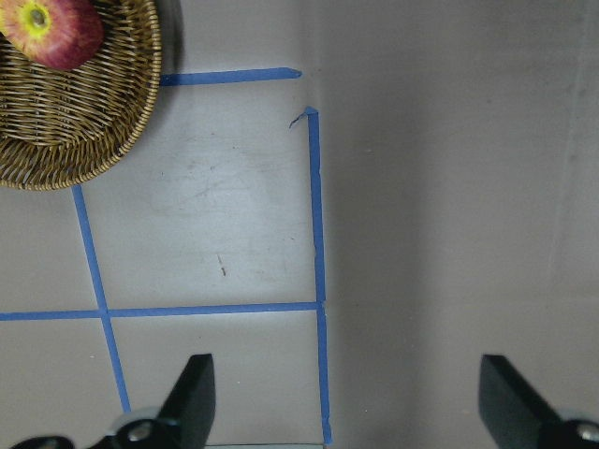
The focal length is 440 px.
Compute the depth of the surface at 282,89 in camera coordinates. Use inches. Its depth is about 15.6 inches.
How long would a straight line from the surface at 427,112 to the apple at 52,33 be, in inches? Just about 12.2 inches.
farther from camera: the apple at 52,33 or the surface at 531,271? I'd go with the surface at 531,271.
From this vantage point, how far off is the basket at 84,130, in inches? About 15.9 inches from the camera.
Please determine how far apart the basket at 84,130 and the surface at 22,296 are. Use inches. About 8.2 inches, straight-line.
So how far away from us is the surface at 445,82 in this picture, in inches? Looks like 15.4 inches.
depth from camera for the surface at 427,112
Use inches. 15.8 inches.
